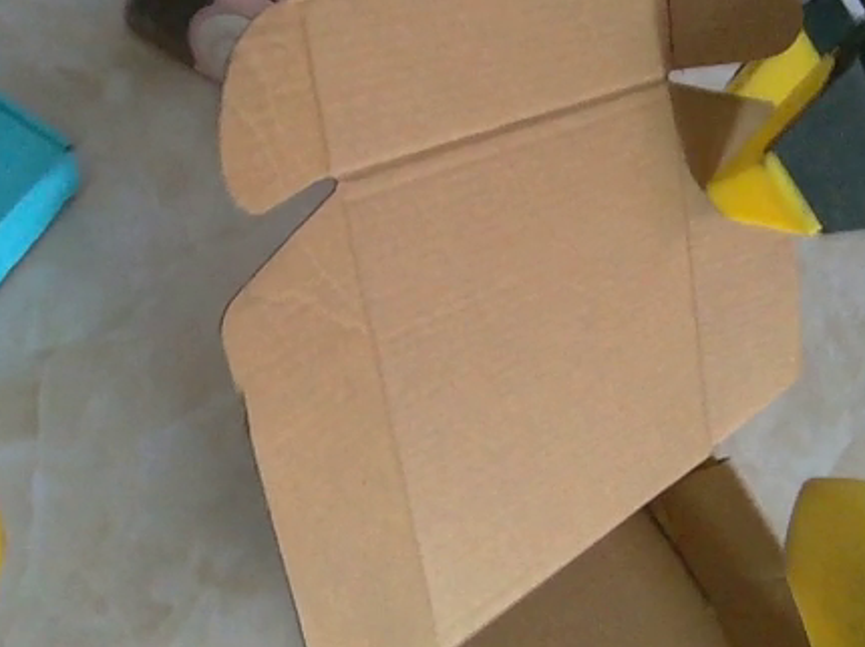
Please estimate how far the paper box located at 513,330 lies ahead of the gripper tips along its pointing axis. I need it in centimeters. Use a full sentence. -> The forward offset of the paper box located at 513,330 from the gripper's fingertips along the gripper's pointing direction is 13 cm.
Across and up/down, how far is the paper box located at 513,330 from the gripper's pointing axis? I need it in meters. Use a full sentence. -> The alignment correction needed for the paper box located at 513,330 in the end effector's frame is 0.04 m to the right and 0.06 m down.
